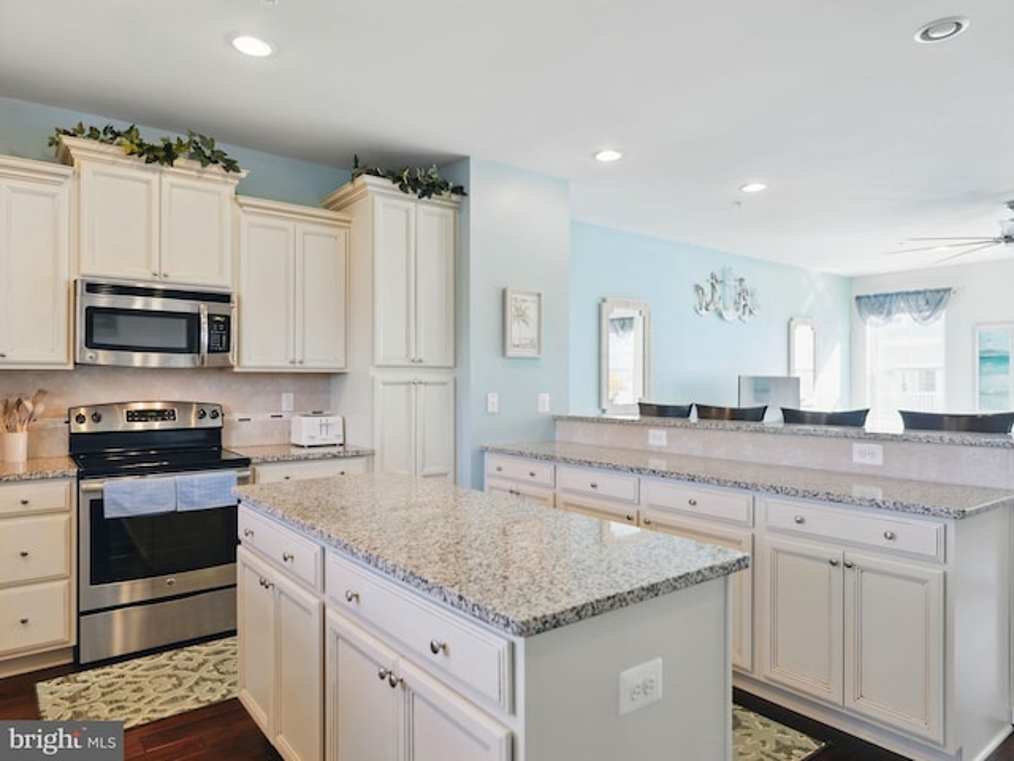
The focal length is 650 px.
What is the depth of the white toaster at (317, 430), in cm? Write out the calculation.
Opposite edges: (290, 430), (344, 430)
True size ≈ 31.8 cm
Apparent size = 344 - 290 = 54 px
Depth = focal length · true size / apparent size = 650 · 31.8 / 54 = 382.8 cm
